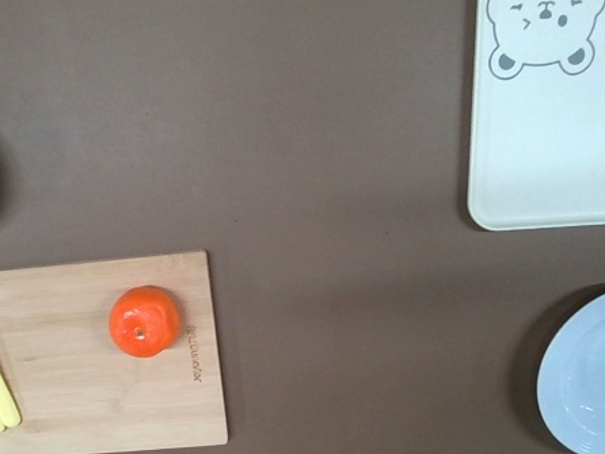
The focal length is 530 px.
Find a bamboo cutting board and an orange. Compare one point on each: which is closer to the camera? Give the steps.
Bamboo cutting board: at (88, 399), depth ≈ 63.4 cm
Orange: at (143, 317), depth ≈ 54.3 cm
Comparison: 54.3 < 63.4
Closer to the camera: orange
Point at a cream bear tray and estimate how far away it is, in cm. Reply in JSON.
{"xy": [567, 125], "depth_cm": 54.4}
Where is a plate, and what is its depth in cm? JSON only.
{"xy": [601, 385], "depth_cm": 61.5}
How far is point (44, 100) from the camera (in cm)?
55.3
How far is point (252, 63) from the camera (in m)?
0.54
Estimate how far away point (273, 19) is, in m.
0.53
